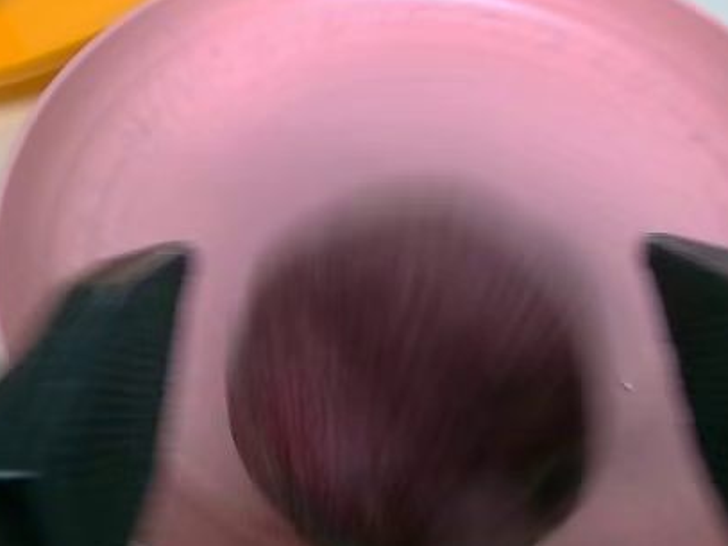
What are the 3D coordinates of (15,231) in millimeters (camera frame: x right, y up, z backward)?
(-75, 9, -149)

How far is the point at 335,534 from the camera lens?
4.40 inches

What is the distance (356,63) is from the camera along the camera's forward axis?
20.8 centimetres

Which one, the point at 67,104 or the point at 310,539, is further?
the point at 67,104

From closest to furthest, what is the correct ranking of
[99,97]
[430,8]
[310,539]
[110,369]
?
[110,369], [310,539], [99,97], [430,8]

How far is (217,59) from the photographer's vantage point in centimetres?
20.2

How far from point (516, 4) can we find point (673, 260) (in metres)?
0.148

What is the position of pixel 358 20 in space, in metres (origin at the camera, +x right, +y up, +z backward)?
(-0.002, 0.079, -0.217)

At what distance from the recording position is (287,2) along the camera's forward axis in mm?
214

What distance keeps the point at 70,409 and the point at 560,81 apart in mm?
178

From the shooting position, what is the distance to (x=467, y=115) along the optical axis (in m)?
0.198

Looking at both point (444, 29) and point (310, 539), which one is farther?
point (444, 29)

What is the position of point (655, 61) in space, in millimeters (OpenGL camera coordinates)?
(84, 61, -201)

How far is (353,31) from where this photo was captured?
215 mm

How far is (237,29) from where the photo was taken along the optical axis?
0.207 m

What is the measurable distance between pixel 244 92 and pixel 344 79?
1.16 inches

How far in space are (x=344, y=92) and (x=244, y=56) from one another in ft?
0.105

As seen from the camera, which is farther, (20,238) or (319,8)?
(319,8)

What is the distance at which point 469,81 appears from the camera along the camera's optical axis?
205 millimetres

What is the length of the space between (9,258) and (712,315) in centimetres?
12.9

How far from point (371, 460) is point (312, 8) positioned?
0.498 ft

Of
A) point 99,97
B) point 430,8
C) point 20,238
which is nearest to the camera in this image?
point 20,238

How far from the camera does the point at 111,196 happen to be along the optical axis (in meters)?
0.172
